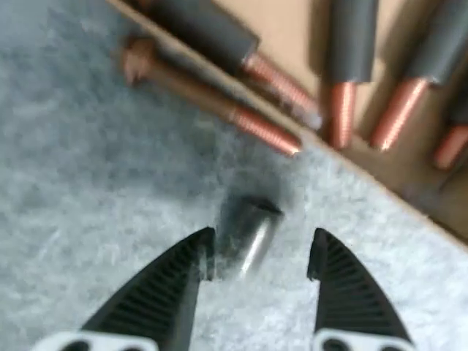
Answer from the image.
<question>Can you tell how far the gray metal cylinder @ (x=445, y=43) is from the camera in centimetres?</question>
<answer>11.1 cm</answer>
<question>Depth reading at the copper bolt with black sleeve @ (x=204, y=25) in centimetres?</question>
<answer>10.8 cm</answer>
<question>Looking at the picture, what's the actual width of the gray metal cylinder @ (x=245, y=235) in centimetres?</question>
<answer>2.3 cm</answer>
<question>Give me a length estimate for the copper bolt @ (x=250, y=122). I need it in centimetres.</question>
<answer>3.0 cm</answer>
